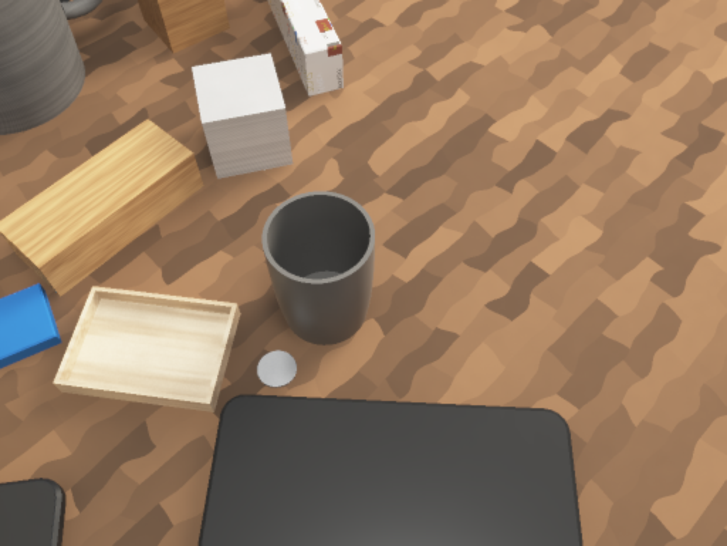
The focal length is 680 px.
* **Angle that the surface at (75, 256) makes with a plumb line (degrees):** 0
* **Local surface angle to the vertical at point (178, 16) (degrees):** 0
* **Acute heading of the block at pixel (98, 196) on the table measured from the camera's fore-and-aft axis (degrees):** 42
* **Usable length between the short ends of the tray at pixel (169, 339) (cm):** 6.8
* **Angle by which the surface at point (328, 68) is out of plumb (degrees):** 0
